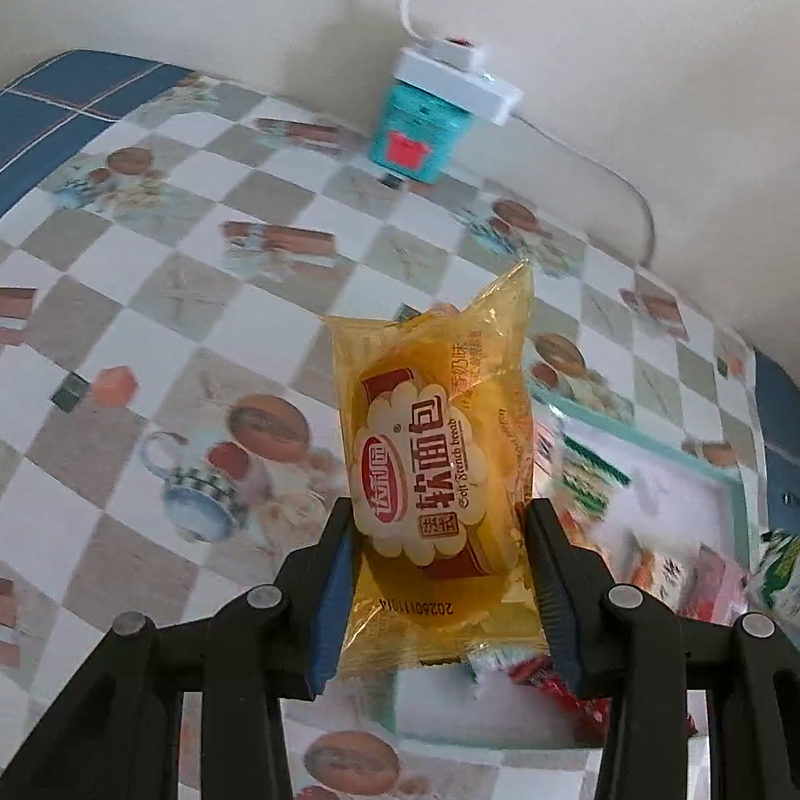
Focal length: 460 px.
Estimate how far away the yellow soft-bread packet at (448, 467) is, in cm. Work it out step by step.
Physical size ≈ 4.5 cm
Edges: (349, 472), (532, 464)
Apparent size = sqrt((532 - 349)^2 + (472 - 464)^2) = 183 px
Distance from the camera = focal length * physical size / apparent size = 460 * 4.5 / 183 = 11.3 cm
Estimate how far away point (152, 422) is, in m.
0.235
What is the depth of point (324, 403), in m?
0.285
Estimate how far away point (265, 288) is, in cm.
30.7
